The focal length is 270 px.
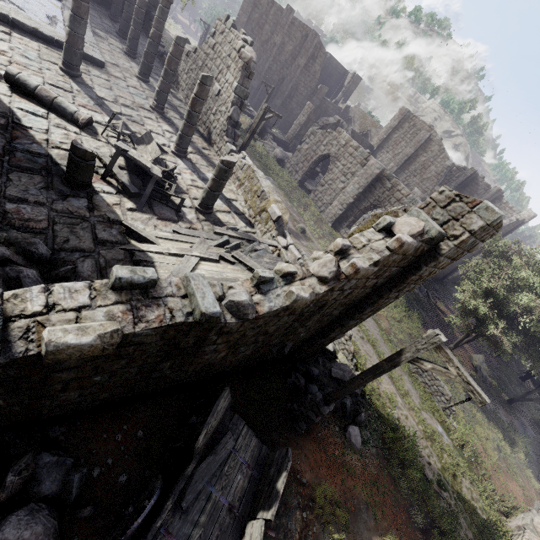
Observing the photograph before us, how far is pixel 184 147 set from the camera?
37.6ft

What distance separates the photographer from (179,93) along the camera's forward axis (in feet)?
56.0

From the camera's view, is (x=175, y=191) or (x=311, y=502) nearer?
(x=311, y=502)

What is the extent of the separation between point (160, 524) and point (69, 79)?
1439 cm

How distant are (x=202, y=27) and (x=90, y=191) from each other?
5884 centimetres

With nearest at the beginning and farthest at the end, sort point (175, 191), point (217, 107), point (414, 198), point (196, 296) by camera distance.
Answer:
point (196, 296), point (175, 191), point (217, 107), point (414, 198)

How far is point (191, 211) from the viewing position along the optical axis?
9555 millimetres

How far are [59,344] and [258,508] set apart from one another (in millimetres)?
4629

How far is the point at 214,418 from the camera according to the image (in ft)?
17.6

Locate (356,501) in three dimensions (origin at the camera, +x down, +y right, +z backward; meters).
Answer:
(6.31, 2.35, -7.35)

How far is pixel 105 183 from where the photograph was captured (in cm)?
796

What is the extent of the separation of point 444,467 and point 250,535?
9780 mm

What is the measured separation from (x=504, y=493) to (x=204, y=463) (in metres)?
15.1

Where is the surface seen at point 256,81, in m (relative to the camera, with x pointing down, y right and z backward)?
(-28.00, -1.94, -40.09)

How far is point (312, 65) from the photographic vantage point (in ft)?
129

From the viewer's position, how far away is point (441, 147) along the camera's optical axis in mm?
34656

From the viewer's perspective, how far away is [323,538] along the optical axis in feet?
20.3

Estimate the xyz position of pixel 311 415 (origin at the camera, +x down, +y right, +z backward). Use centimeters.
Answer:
(403, 116, -748)

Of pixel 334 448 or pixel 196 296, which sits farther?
pixel 334 448

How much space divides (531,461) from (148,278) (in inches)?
1004

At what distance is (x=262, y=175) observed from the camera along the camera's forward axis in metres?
12.1

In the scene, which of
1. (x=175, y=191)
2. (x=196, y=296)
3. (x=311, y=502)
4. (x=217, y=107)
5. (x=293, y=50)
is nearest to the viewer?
(x=196, y=296)

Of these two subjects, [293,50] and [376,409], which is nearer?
[376,409]
